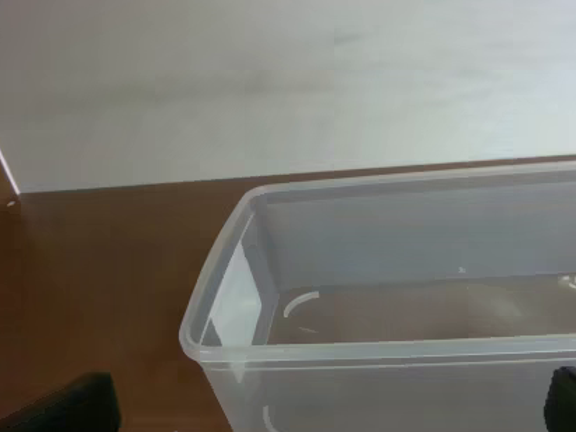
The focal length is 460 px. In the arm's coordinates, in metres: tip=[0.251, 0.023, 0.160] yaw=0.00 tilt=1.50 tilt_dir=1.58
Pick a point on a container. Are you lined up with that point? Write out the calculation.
Container: pixel (474, 302)
Where the gripper would land if lowered vertically: below the image
Gap right in the image ≈ 0.096 m
Gap up in the image ≈ 0.230 m
Image right, in the arm's axes = (cos(yaw), sin(yaw)) = (cos(0.00), sin(0.00)) = (1.000, 0.000)
Image up, in the arm's axes = (-sin(yaw), cos(yaw)) = (0.000, 1.000)
Move = gap right × image right + gap up × image up = 0.096 × (1.000, 0.000) + 0.230 × (0.000, 1.000) = (0.096, 0.230) m
Target = tip + move = (0.251, 0.023) + (0.096, 0.230) = (0.347, 0.253) m
Length of the move = √(0.096² + 0.230²) = 0.249 m
Lined up (within 0.02 m)? 0.249 ≥ 0.02, so no
